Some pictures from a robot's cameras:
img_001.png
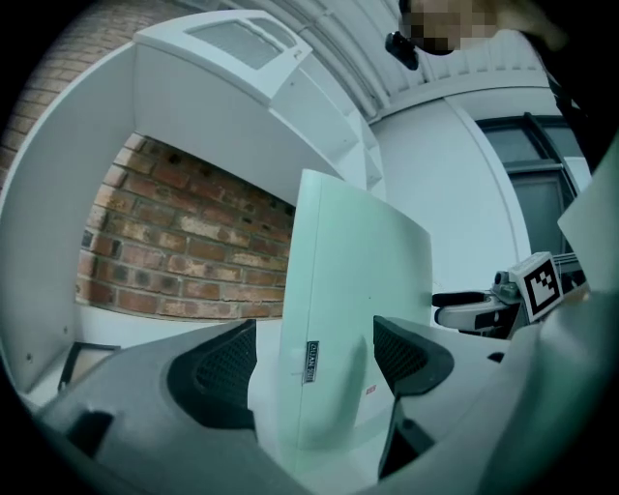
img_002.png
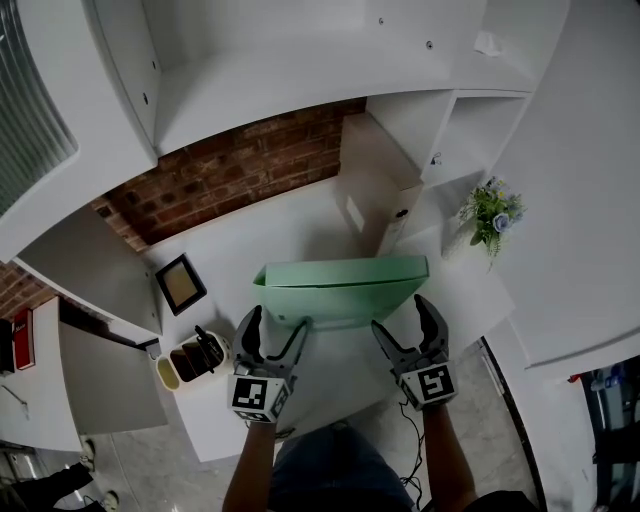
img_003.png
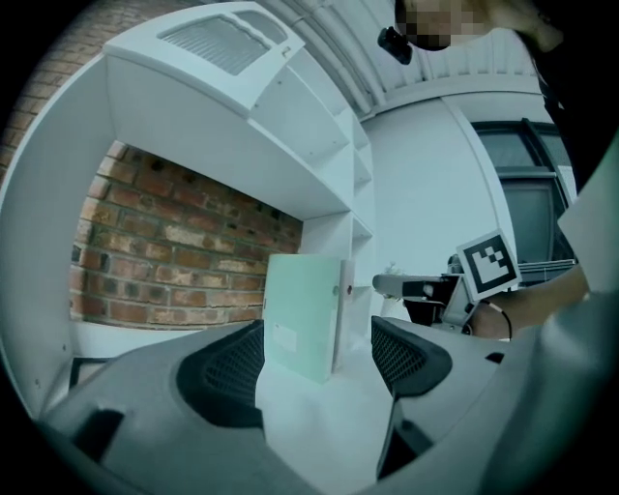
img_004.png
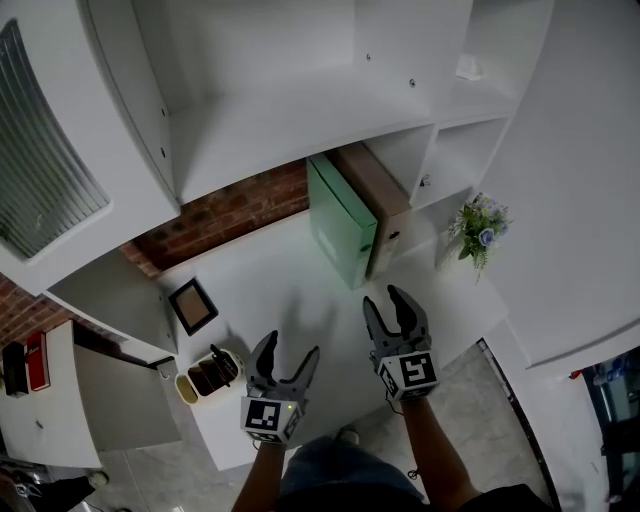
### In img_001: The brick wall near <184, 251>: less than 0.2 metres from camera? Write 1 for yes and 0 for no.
0

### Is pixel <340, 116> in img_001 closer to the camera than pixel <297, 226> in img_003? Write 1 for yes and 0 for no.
1

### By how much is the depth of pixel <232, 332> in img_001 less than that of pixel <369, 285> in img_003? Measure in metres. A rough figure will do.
0.54

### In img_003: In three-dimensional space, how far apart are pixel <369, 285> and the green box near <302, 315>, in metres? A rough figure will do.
0.37

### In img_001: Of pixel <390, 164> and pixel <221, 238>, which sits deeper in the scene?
pixel <390, 164>

